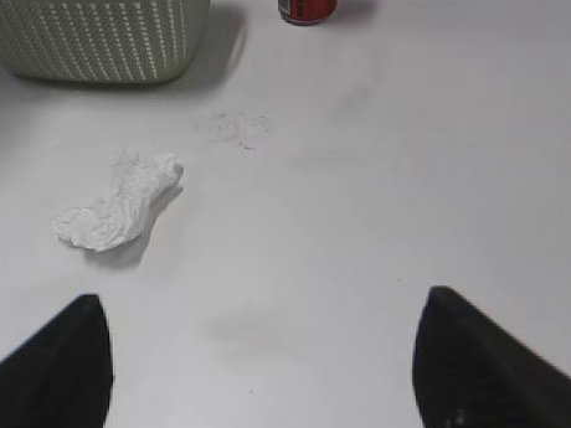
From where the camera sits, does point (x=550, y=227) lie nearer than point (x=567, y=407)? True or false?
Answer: False.
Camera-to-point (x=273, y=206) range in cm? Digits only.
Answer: 41.8
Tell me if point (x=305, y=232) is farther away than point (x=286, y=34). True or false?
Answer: False.
